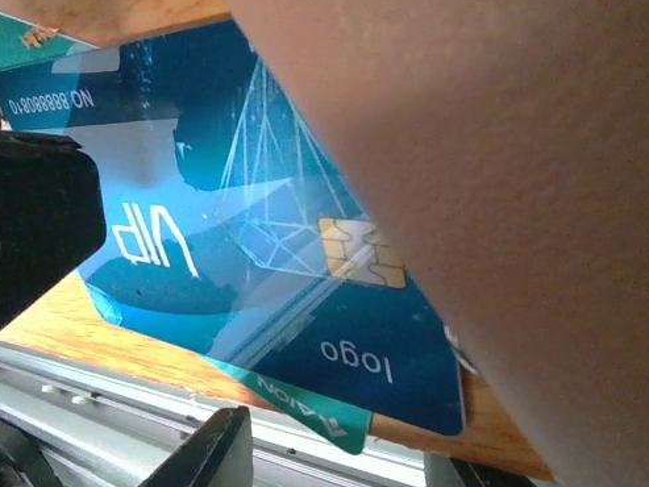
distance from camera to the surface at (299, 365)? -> Roughly 3.1 inches from the viewpoint.
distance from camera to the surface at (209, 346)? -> Roughly 3.7 inches from the viewpoint.
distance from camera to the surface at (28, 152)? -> Roughly 2.4 inches from the viewpoint.
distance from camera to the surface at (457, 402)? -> Roughly 2.6 inches from the viewpoint.
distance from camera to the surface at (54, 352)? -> Roughly 6.1 inches from the viewpoint.
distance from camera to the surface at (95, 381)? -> Roughly 8.0 inches from the viewpoint.
